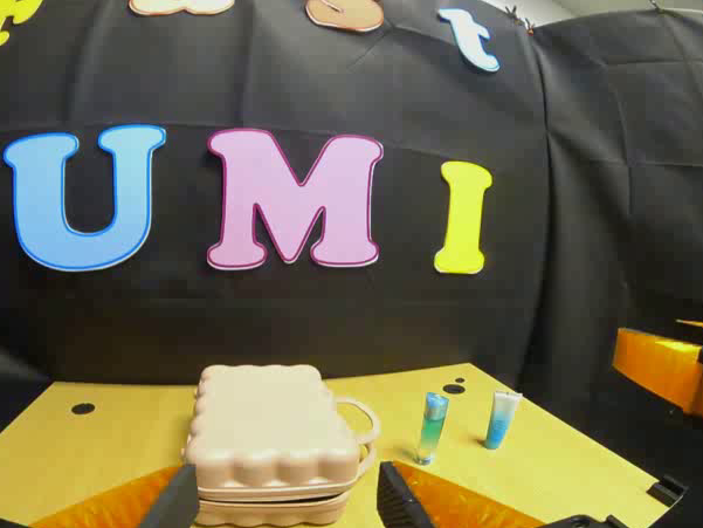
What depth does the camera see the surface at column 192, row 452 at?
Approx. 349 millimetres
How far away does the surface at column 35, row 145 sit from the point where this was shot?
Approx. 493 millimetres
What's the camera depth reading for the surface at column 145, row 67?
Approx. 564 millimetres
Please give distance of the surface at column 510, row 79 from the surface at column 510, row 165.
Approx. 326 millimetres
